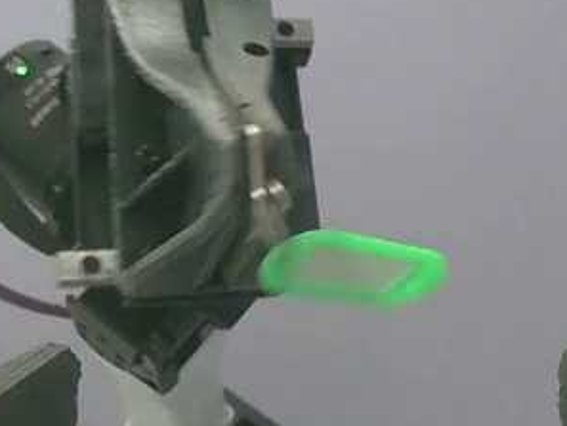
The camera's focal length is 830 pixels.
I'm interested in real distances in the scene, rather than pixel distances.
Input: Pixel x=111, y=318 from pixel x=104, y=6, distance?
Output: 5.9 inches.
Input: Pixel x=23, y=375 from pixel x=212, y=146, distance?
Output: 2.9 inches.
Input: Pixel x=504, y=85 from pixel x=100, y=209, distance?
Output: 22.8 inches.
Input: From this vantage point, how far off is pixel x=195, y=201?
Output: 8.7 inches.
